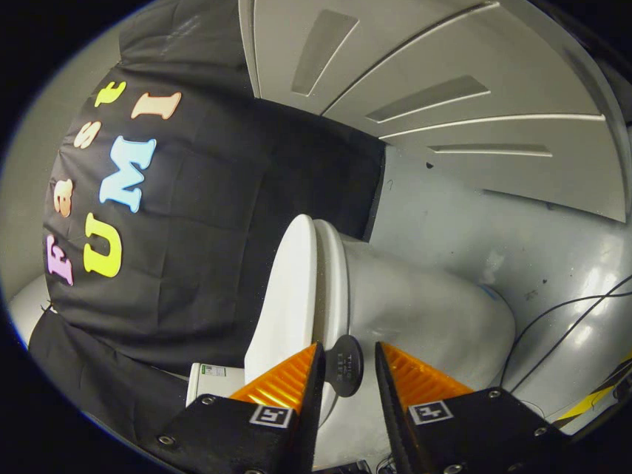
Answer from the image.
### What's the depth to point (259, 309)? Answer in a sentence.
That's 43.5 in.

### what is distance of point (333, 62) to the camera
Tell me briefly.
8.2 in or so.

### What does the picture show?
A fisheye view of a gripper with orange fingers by a white toilet, with a black cloth bearing colourful letters behind it.

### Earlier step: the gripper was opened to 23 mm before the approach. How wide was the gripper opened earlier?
23 mm

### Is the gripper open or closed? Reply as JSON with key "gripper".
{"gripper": "open"}

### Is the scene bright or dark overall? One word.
Bright

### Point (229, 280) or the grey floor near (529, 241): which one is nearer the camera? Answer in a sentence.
I'd say the grey floor near (529, 241).

